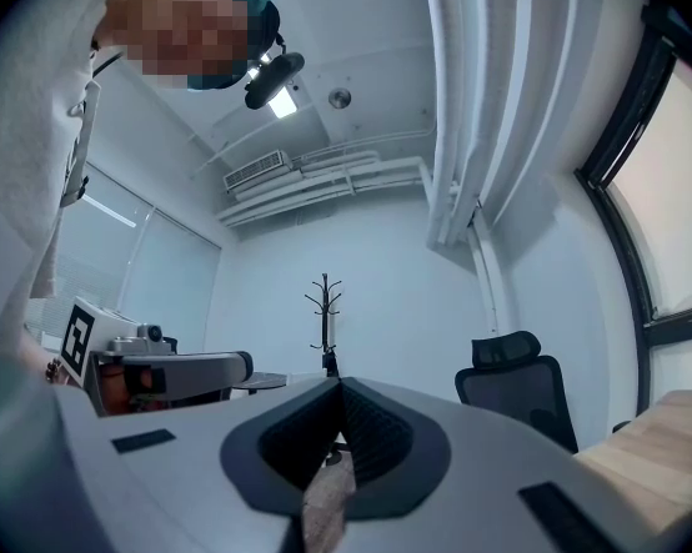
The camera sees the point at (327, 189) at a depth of 2.12 metres.
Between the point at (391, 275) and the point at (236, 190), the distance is 2.27 metres.
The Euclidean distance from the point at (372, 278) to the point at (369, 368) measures 0.88 metres.
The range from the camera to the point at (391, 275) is 1.88 metres.
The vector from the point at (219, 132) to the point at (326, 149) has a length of 1.45 metres.
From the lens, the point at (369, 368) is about 1.61 metres away.
